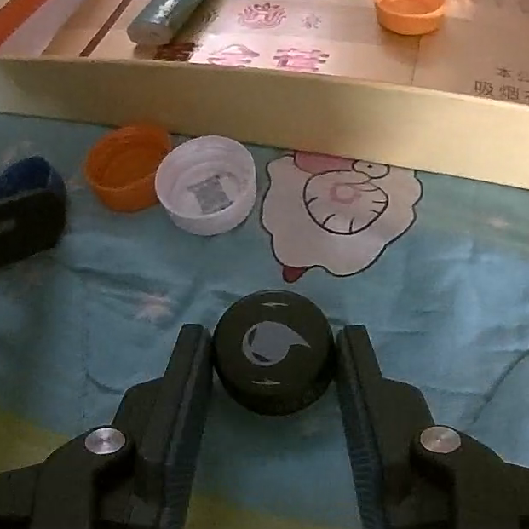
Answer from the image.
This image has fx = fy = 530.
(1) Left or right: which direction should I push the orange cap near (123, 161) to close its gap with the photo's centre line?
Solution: right
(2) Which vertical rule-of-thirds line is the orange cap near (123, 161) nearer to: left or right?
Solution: left
